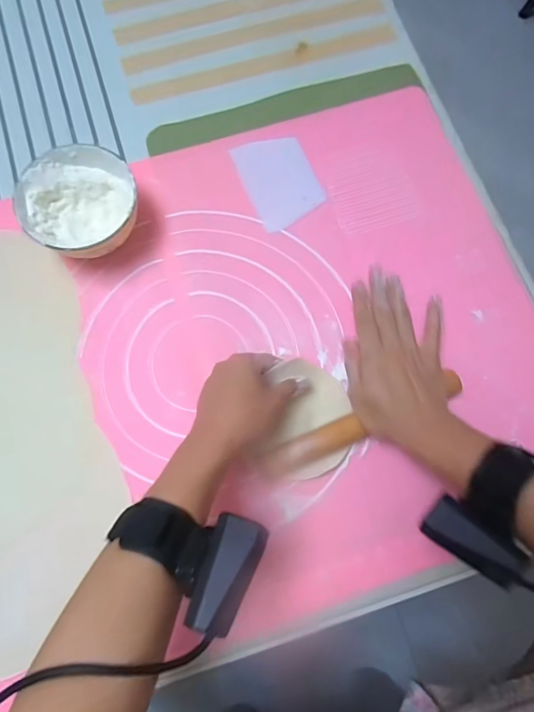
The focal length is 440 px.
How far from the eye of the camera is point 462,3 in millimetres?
1169

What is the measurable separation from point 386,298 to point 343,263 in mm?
81

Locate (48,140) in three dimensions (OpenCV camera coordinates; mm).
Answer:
(-261, -257, 523)

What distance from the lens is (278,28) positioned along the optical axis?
57.0cm

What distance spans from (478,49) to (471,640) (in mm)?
1387

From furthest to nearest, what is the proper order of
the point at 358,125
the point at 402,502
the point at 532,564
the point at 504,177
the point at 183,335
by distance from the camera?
the point at 504,177
the point at 358,125
the point at 183,335
the point at 402,502
the point at 532,564

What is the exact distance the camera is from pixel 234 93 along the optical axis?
55.7 centimetres

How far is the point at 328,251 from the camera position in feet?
1.59

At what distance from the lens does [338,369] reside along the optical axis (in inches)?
17.84

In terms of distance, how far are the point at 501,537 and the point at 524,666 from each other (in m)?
0.29

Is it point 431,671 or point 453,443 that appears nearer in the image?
point 453,443

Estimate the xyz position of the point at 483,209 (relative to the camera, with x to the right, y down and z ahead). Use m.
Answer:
(0.243, -0.165, 0.493)

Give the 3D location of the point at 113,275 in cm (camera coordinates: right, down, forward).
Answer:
(-16.8, -8.8, 47.9)

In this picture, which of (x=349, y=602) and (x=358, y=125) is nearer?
(x=349, y=602)

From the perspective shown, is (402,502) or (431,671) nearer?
(402,502)

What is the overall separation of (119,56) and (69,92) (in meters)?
0.08

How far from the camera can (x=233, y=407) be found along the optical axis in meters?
0.34

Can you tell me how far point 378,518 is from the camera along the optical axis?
415mm

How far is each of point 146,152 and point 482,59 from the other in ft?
3.64

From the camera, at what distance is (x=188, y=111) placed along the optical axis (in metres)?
0.54

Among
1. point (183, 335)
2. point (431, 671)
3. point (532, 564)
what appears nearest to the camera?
point (532, 564)

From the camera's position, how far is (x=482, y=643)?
754mm

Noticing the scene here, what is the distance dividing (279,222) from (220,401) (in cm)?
24.0
